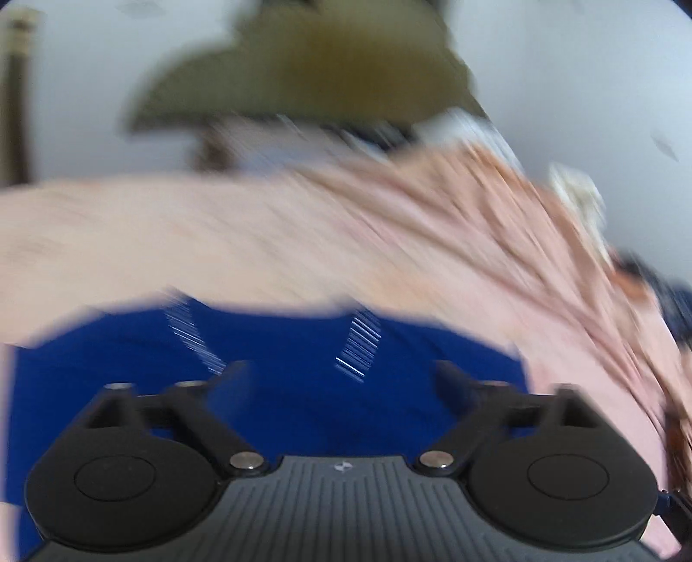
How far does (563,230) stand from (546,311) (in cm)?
30.0

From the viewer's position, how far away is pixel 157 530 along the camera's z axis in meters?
0.035

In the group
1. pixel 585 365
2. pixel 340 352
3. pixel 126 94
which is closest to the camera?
pixel 340 352

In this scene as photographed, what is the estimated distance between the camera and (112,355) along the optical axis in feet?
0.720

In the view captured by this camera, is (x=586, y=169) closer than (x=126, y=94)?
No

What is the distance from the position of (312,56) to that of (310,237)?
1.121 metres

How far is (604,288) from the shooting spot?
1.482 ft

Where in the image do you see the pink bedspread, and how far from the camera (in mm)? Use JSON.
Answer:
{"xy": [302, 242], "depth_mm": 441}

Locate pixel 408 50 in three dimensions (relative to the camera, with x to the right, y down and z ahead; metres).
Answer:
(0.310, -1.173, 1.251)

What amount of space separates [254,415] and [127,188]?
1.662ft

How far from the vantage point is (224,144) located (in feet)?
3.328

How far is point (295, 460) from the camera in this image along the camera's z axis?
0.060 meters

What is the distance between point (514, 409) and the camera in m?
0.078

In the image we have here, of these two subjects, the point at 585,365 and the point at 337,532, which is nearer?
the point at 337,532

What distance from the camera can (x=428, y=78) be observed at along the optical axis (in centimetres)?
140.1

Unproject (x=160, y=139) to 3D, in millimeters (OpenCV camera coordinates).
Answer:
(-758, -609, 1062)

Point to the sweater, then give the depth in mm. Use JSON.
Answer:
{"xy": [302, 389], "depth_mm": 249}

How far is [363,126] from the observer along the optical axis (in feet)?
4.741

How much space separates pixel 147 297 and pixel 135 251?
96 millimetres
